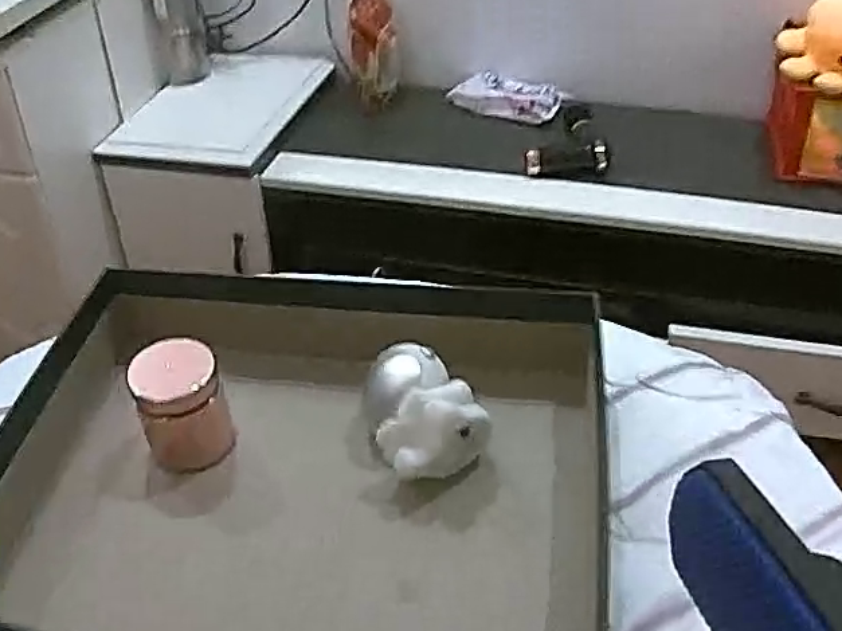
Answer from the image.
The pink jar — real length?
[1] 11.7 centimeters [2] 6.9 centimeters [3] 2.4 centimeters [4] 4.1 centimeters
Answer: [2]
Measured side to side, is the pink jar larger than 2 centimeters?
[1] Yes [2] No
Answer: [1]
